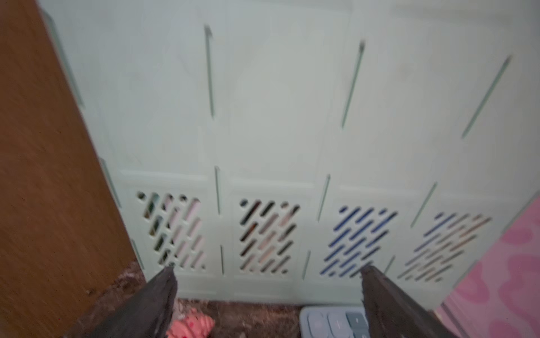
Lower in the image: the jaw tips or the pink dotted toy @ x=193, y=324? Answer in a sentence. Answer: In the image, the pink dotted toy @ x=193, y=324 appears lower than the jaw tips.
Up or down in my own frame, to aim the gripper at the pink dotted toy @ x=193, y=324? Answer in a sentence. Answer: Go down.
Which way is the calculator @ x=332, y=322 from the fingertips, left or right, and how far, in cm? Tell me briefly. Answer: Estimate: 6.6 cm to the right.
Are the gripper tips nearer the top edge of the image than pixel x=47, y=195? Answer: No.
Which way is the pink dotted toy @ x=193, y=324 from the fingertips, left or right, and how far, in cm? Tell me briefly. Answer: Estimate: 7.0 cm to the left.
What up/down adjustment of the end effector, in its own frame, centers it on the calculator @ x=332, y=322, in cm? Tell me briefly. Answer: Target offset 13.1 cm down.
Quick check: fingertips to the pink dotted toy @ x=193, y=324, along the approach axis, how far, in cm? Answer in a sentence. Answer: That'd be 3.2 cm.
